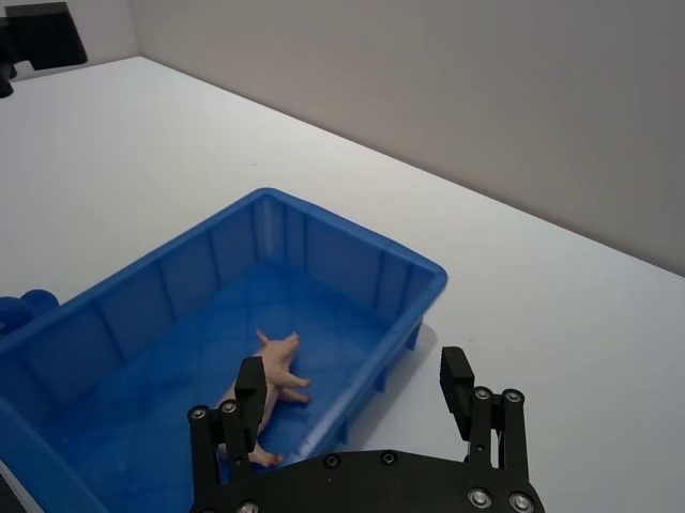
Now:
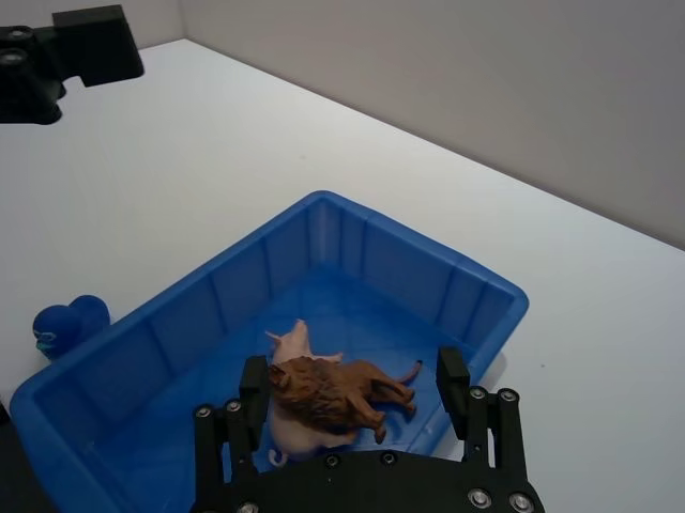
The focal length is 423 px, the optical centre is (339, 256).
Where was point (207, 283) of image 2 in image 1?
[155, 270]
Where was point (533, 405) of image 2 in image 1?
hidden
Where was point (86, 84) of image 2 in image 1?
[35, 68]
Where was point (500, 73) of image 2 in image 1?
[431, 86]
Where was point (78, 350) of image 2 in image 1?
[27, 329]
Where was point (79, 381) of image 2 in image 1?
[28, 359]
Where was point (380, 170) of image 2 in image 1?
[326, 175]
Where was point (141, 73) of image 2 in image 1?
[84, 59]
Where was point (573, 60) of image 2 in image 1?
[491, 74]
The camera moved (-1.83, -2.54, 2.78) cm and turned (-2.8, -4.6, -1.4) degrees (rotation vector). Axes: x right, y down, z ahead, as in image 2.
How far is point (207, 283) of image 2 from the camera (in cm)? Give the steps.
Same point in image 1: (155, 270)
Lens distortion: small
With the camera's turn undone = (155, 270) rotated by (2.8, 4.6, 1.4) degrees = (194, 245)
Parallax in y = 245 - 283 = -38 px
Pixels from centre = 245 - 256 = -11 px
Depth = (focal length * move down - pixels from centre * move ahead) / parallax = (423 * (-2.54) - (-11) * 2.78) / (-38) = (-1074.42 - (-30.58)) / (-38) = -1043.84 / (-38) = 27.5 cm
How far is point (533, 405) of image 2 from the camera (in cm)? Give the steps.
Same point in image 1: hidden, so can't triangulate
Depth ≈ 28.7 cm
